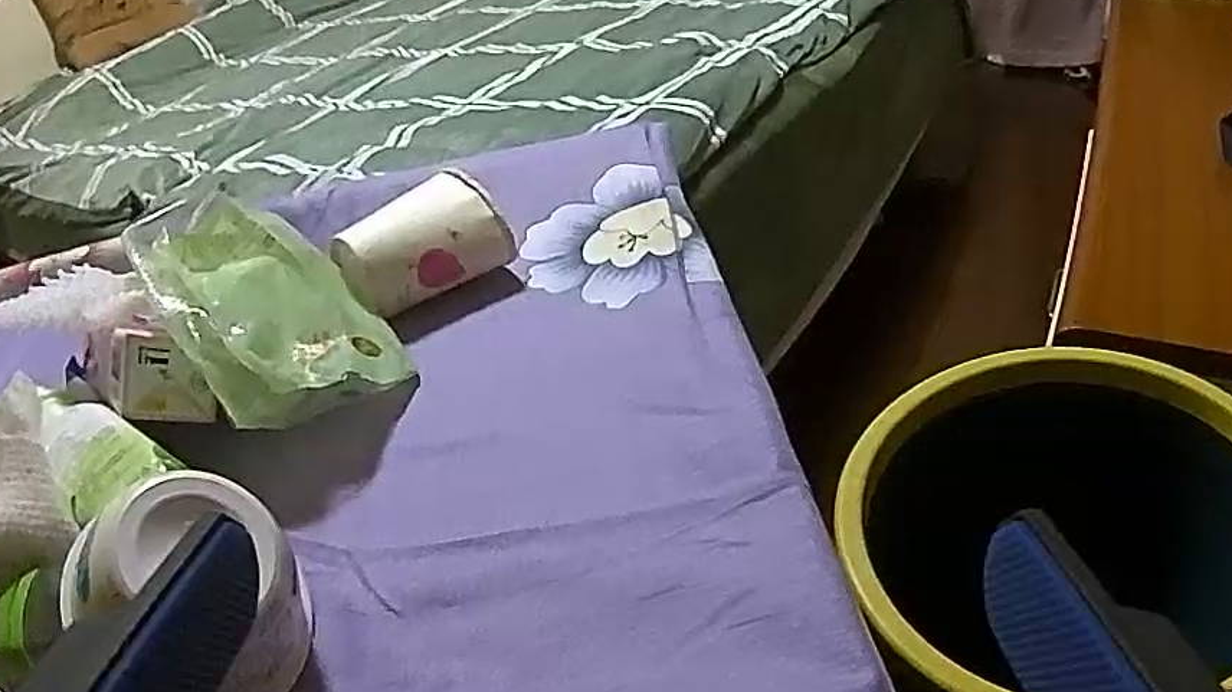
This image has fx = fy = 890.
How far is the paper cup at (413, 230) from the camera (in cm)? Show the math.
Real size ≈ 5.9 cm
Edge pixels: (394, 198), (448, 288)
Apparent size = √((448 - 394)² + (288 - 198)²) = 105 px
Distance = focal length × real size / apparent size = 890 × 5.9 / 105 = 50.0 cm
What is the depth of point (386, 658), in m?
0.278
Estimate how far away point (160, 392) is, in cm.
36.2
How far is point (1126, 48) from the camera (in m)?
1.195
